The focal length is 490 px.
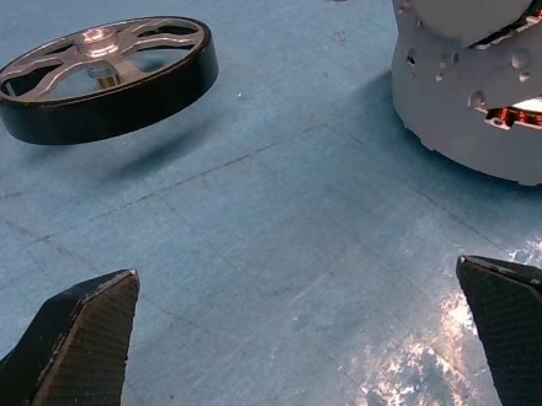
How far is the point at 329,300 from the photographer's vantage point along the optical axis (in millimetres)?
149

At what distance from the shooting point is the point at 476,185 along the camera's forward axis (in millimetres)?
183

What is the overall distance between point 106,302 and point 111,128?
3.37 inches

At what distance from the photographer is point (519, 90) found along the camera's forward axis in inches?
5.57

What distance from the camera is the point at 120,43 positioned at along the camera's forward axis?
0.188m

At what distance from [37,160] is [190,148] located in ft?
0.194

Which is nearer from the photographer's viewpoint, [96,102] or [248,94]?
[96,102]

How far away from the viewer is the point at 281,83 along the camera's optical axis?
8.62 inches

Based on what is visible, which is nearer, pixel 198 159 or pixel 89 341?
pixel 89 341

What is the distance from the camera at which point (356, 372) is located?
0.135 meters

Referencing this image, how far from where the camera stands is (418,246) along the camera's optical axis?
16.4cm

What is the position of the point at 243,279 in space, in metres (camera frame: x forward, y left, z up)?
(0.153, 0.009, -0.025)

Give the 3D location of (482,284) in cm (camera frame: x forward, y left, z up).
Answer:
(9.7, -4.2, -1.6)

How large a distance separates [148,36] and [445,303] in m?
0.147

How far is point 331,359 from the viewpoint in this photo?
0.137 meters

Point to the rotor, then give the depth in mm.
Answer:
(104, 74), 178 mm

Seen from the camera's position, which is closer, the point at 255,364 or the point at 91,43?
the point at 255,364

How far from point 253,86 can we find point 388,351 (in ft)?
0.423
